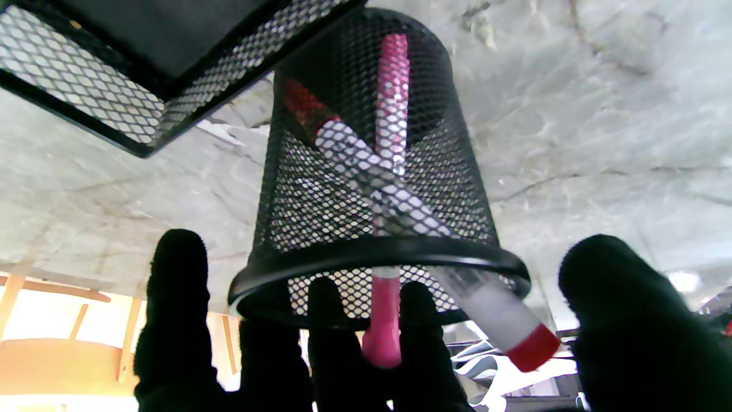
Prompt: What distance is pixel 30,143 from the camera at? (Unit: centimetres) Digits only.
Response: 16.7

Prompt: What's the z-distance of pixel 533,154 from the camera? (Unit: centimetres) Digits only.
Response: 18.8

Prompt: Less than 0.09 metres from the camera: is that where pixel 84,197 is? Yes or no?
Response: No.

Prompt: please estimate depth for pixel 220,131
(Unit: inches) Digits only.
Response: 6.5

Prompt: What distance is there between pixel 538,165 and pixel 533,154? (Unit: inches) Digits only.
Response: 0.5

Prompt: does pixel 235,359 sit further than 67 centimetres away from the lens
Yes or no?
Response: No.

